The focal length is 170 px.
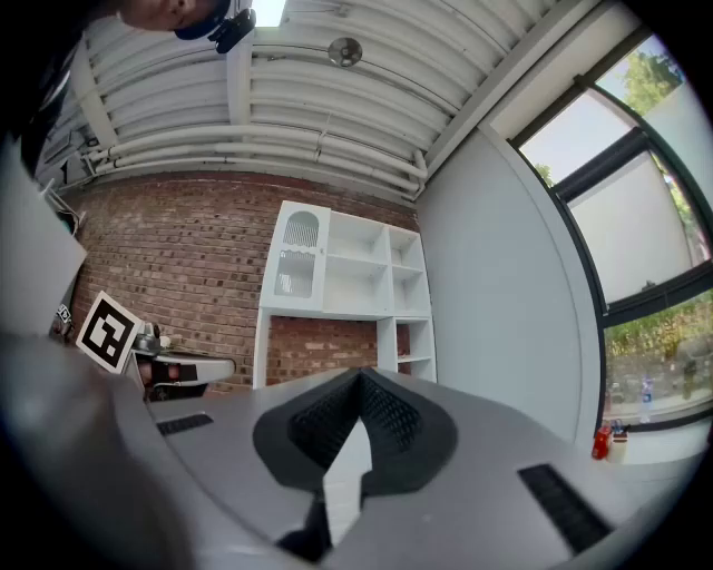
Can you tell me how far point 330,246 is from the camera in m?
1.20

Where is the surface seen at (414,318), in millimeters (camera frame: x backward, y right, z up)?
(-1003, 343, -206)

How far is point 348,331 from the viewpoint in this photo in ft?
3.73

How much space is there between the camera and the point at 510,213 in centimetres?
81.9

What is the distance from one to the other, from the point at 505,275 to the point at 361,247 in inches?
40.14

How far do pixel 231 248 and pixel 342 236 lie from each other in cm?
82.1

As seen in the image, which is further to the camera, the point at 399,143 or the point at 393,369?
the point at 399,143

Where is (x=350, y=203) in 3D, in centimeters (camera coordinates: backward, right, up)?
(-152.4, -8.7, 79.5)

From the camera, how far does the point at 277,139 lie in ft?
3.45

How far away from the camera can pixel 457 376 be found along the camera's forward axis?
1.07 m

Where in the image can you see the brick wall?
(167,267)

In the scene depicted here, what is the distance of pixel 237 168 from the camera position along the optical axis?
118.4cm

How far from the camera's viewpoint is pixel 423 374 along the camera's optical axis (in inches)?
38.84

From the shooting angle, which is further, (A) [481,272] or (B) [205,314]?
(A) [481,272]

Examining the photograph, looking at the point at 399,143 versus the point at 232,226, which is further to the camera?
the point at 399,143

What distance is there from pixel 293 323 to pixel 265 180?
1.29 metres

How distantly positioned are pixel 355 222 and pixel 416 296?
0.68 meters

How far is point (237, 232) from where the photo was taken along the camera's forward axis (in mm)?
1060
